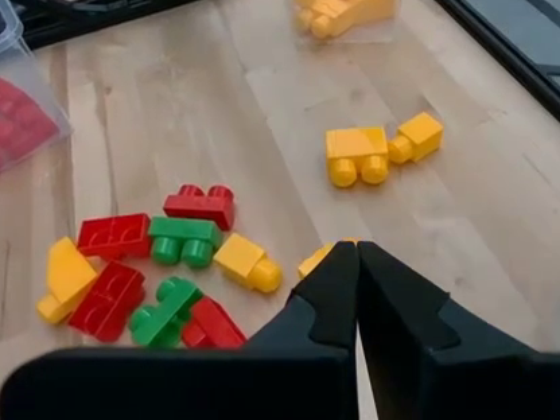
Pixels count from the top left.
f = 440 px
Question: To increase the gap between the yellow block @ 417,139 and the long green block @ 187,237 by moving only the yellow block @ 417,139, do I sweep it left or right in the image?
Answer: right

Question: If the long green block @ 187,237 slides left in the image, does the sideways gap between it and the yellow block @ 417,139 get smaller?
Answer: no

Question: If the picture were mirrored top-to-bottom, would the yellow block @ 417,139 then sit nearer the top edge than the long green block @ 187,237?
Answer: no

